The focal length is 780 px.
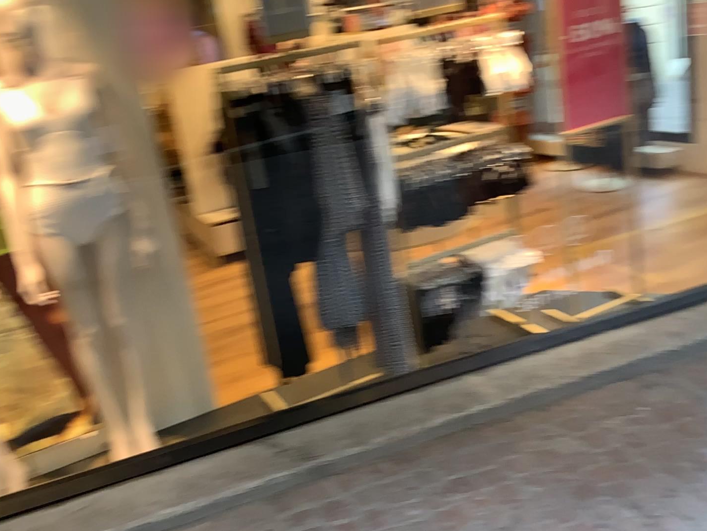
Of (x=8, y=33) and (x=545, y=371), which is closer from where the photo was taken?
(x=8, y=33)

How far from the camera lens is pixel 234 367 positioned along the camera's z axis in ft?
14.9

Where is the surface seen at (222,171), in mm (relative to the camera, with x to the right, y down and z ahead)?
(-466, -337, 2785)

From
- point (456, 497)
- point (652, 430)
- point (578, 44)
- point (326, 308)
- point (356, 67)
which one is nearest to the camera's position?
point (456, 497)

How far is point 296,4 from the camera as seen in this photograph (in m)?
2.87

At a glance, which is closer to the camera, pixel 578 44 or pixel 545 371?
pixel 545 371

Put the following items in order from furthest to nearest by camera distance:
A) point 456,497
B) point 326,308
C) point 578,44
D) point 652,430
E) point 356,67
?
point 578,44 → point 326,308 → point 356,67 → point 652,430 → point 456,497

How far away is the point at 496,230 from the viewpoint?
3.32m

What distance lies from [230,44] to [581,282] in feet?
8.82

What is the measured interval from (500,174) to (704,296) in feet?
3.75

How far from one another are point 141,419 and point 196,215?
104cm

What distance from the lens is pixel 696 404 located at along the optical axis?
9.41 feet

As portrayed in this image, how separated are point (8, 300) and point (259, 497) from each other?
3.72 ft

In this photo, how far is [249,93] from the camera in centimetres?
279

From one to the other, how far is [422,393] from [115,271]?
123 centimetres

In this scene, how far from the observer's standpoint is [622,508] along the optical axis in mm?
2321

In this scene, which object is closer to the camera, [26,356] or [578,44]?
[26,356]

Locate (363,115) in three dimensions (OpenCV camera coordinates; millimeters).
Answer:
(38, -569, 2964)

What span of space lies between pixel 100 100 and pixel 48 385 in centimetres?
114

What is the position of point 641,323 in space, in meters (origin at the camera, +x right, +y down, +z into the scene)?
(1.21, 0.24, 3.33)

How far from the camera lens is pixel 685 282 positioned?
15.2 feet

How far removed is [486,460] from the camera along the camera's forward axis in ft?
8.58

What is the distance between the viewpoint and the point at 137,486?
244 cm
